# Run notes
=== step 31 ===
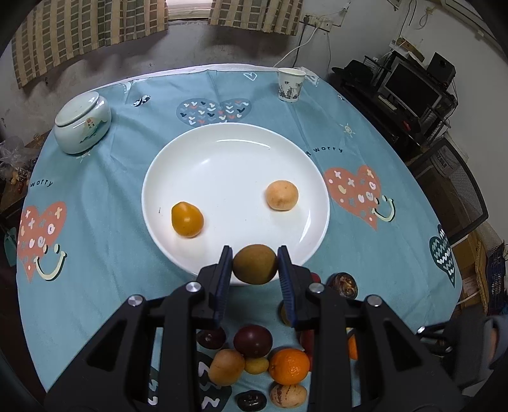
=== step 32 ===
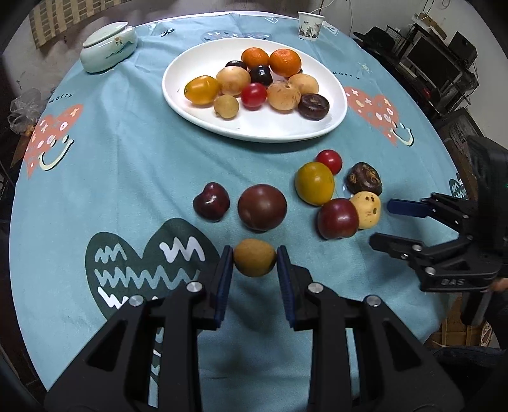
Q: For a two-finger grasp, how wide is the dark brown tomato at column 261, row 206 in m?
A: 0.040 meters
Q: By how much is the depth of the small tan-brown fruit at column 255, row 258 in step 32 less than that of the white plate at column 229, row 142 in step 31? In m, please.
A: 0.196 meters
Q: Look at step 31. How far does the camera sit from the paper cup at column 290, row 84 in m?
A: 0.410 meters
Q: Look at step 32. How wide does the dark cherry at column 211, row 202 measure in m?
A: 0.027 meters
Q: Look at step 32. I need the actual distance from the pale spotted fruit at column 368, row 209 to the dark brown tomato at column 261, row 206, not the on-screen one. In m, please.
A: 0.105 meters
